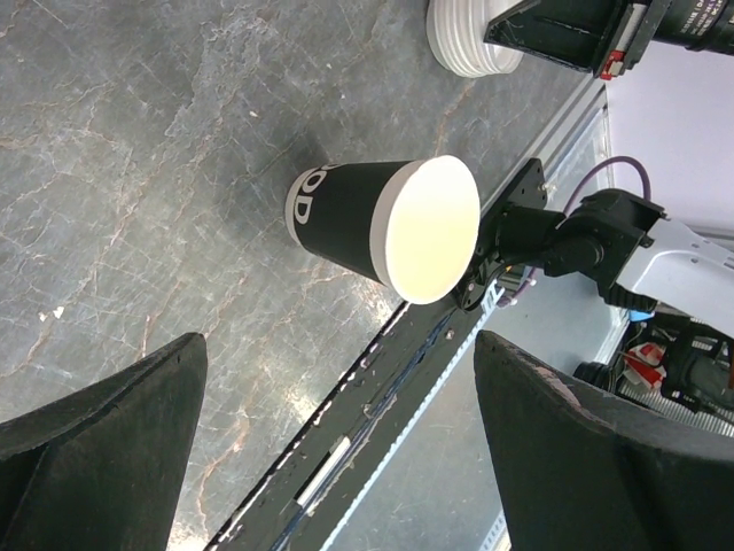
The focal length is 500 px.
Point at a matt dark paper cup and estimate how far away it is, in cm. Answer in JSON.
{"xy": [381, 217], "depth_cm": 26.8}
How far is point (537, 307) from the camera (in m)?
0.68
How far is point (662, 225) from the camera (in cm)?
44.5
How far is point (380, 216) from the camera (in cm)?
26.8
